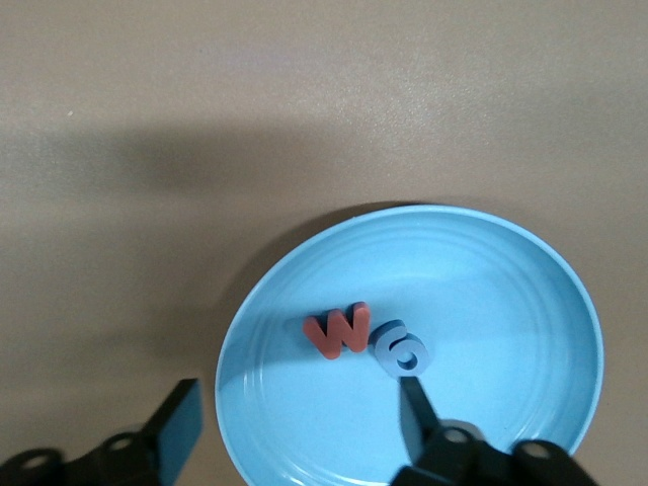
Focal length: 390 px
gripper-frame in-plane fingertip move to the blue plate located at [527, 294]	Right: 4.6 in, up: 1.1 in.
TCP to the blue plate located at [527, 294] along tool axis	1.7 in.
